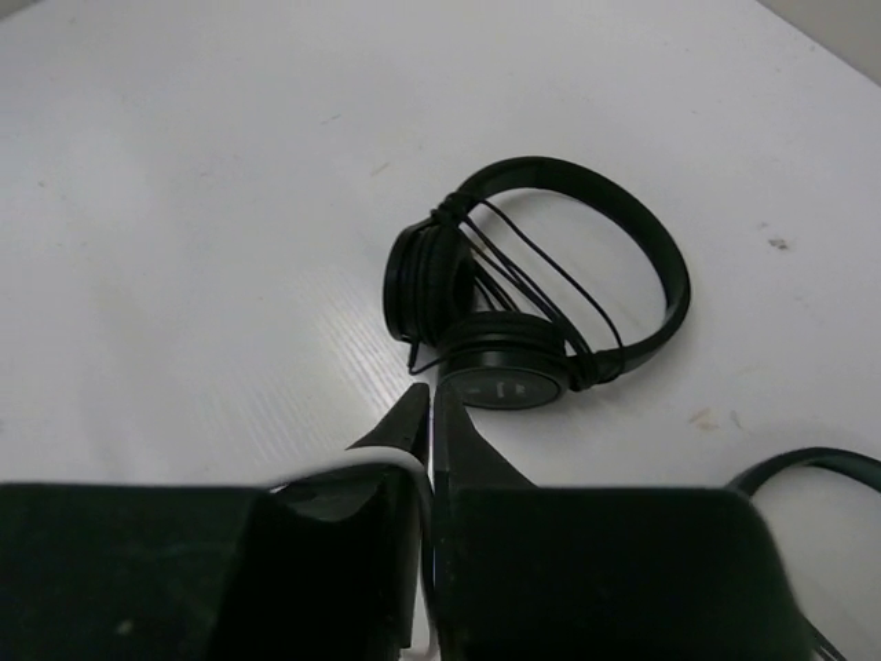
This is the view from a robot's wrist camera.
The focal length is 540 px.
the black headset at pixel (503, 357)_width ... 16.6 cm
